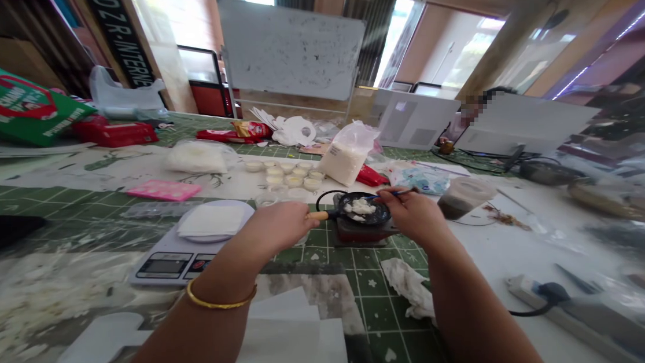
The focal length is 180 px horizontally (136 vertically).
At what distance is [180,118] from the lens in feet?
3.191

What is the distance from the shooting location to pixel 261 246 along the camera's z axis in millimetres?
175

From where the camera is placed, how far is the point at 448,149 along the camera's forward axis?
0.984m

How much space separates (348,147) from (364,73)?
7.549ft

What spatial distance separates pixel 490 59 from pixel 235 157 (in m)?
2.731

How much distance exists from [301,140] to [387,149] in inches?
17.17

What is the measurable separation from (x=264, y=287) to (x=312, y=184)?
324 millimetres

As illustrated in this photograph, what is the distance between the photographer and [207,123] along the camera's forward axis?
955mm

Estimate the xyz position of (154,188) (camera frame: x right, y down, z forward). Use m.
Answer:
(-0.407, 0.021, 0.456)

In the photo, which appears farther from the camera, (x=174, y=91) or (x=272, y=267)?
(x=174, y=91)

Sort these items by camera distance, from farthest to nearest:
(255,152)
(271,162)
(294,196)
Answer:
(255,152), (271,162), (294,196)

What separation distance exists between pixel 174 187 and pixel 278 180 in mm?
251

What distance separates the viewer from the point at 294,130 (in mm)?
871

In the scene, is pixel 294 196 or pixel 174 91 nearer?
pixel 294 196

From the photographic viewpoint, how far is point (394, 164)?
68.7 cm

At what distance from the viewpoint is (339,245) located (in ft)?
1.232

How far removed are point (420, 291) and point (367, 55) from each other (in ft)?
8.910

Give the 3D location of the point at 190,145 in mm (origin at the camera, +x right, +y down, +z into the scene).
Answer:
(-376, -136, 528)

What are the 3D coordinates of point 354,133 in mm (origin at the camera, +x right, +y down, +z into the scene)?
(90, -178, 496)

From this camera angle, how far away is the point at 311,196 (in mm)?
509

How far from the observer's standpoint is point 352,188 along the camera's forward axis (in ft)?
1.876

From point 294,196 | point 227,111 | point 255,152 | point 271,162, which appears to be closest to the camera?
point 294,196
